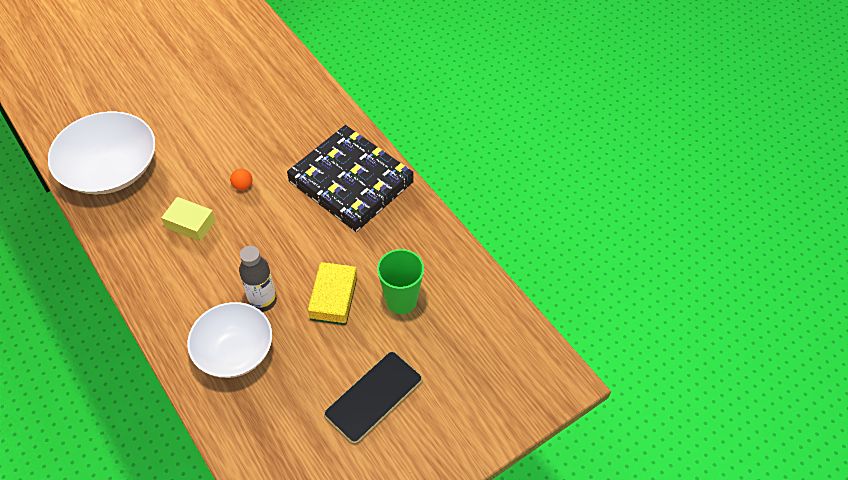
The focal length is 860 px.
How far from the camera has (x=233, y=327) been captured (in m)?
1.415

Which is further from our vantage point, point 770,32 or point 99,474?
point 770,32

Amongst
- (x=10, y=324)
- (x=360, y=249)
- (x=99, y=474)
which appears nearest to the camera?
(x=360, y=249)

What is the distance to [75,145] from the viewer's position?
5.292 ft

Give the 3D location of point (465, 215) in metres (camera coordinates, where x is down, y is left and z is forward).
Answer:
(-0.073, -0.124, 2.570)

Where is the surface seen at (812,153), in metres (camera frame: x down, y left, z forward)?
(-0.272, -1.223, 2.718)

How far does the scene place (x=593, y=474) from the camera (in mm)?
2123

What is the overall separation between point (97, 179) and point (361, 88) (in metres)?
1.385

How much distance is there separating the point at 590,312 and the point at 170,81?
4.180 ft

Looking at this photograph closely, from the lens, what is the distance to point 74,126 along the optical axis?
5.273 feet

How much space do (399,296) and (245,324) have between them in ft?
0.852

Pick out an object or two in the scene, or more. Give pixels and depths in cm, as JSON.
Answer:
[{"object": "phone", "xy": [372, 397], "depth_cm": 134.8}, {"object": "block", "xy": [188, 219], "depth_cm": 151.2}]

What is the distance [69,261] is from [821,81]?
96.83 inches

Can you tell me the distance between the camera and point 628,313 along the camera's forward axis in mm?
2383

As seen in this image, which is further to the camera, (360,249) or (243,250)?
(360,249)

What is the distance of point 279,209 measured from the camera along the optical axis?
1564mm

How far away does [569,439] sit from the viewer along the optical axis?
217.4cm

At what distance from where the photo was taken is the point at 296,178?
1565 mm
